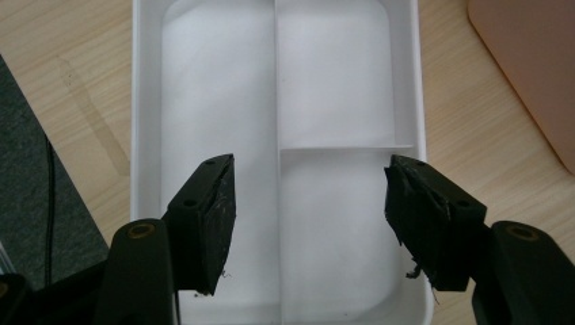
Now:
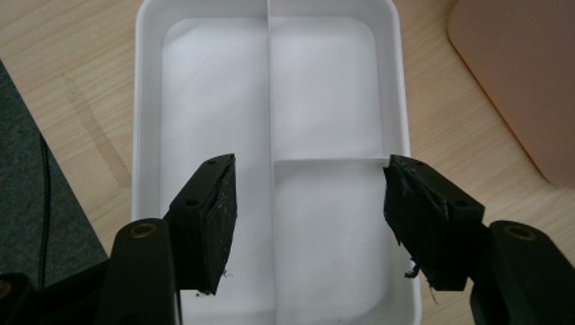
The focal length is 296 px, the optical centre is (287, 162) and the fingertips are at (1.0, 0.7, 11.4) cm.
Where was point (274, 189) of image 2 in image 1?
[279, 178]
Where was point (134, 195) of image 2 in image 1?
[134, 188]
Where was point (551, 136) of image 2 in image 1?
out of view
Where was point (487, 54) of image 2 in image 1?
[512, 35]
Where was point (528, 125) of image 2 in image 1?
[553, 112]
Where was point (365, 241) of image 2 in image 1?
[374, 234]
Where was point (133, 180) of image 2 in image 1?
[132, 173]
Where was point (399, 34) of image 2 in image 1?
[417, 16]
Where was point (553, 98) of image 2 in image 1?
out of view
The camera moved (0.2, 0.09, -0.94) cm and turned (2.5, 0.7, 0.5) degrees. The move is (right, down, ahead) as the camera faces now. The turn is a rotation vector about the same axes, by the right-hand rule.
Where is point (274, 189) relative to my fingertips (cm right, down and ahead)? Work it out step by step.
Match in image 1: (279, 178)
Lens distortion: small
Corrected for the turn = (279, 178) rotated by (-2.5, -0.7, -0.5) degrees = (276, 191)
Disparity in x = 276 - 274 = 2 px, too small to triangulate
Depth by eye: about 18.9 cm
Right of the camera = (x - centre x) * depth / focal length = (274 - 287) * 18.9 / 296 = -0.8 cm
Down from the camera = (y - centre y) * depth / focal length = (189 - 162) * 18.9 / 296 = 1.7 cm
From the fingertips = (right, down, depth) - fingertips = (-0.8, 1.7, 18.9) - (1.0, 0.7, 11.4) = (-1.8, 1.0, 7.5) cm
Between the fingers? no
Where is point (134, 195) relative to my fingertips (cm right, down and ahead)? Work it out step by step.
Match in image 1: (134, 188)
Lens distortion: small
Corrected for the turn = (134, 188) rotated by (-2.5, -0.7, -0.5) degrees = (129, 203)
Disparity in y = 203 - 195 = 8 px, too small to triangulate
Depth by eye: about 16.3 cm
Right of the camera = (x - centre x) * depth / focal length = (134 - 287) * 16.3 / 296 = -8.4 cm
Down from the camera = (y - centre y) * depth / focal length = (195 - 162) * 16.3 / 296 = 1.8 cm
From the fingertips = (right, down, depth) - fingertips = (-8.4, 1.8, 16.3) - (1.0, 0.7, 11.4) = (-9.4, 1.1, 4.9) cm
Between the fingers? no
